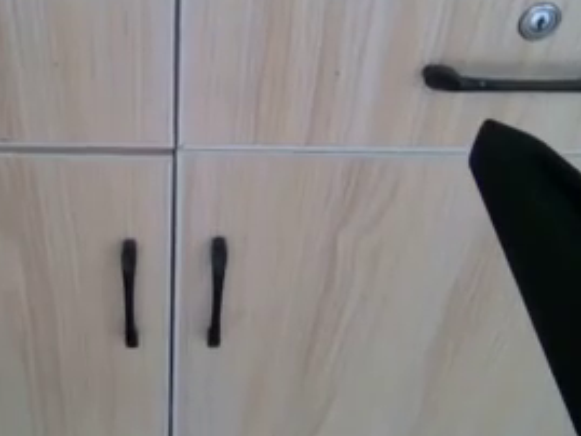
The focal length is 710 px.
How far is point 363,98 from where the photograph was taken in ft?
1.32

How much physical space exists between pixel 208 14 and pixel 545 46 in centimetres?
18.2

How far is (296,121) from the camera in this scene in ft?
1.33

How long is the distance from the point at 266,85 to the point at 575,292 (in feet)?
0.96

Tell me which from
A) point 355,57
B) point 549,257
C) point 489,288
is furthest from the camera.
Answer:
point 489,288

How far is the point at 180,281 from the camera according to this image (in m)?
0.49

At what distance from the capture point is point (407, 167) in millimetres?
448

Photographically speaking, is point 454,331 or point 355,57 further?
point 454,331

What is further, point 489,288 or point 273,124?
point 489,288

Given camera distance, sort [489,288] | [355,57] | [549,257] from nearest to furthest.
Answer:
[549,257]
[355,57]
[489,288]

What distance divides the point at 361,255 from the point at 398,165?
0.276ft

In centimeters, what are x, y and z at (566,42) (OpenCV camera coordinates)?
(14.3, -9.3, 39.9)

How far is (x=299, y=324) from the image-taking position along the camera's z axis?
0.55m

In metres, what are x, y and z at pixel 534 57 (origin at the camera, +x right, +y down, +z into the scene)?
(0.128, -0.087, 0.405)

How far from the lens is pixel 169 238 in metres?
0.46

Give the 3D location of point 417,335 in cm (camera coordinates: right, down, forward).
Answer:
(9.5, 9.1, 58.3)

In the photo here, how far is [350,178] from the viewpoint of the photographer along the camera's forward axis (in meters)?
0.45

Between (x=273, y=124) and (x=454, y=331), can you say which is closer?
(x=273, y=124)

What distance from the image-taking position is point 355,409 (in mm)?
649

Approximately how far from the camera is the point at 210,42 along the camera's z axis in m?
0.35

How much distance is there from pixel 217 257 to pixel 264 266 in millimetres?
37

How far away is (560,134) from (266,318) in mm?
232

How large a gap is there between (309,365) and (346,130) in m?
0.24
